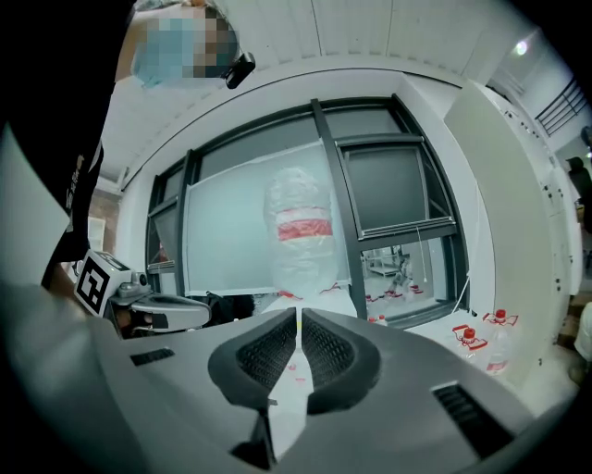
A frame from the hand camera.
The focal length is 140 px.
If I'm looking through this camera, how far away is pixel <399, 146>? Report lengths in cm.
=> 101.4 centimeters
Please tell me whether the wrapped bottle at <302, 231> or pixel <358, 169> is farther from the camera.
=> Pixel <358, 169>
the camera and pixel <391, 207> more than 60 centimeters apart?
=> Yep
